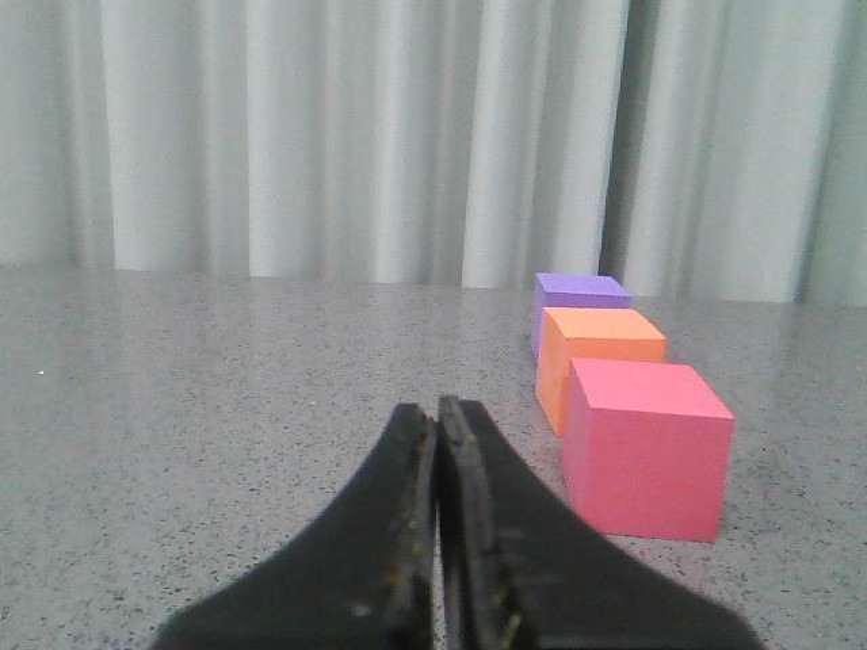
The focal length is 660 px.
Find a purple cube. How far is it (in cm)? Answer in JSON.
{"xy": [558, 290], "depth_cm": 48.2}
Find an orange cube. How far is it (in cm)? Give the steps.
Position in the image: (573, 331)
Endpoints: (537, 383), (636, 310)
Apparent size = sqrt((636 - 537)^2 + (383 - 310)^2) = 123 px
Actual size: about 7.8 cm
Distance = focal length * actual size / apparent size = 660 * 7.8 / 123 = 41.9 cm
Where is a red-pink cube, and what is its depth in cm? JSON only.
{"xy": [648, 427], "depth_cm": 28.5}
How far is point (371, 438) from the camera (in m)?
0.38
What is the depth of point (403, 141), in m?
0.69
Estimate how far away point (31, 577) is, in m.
0.26
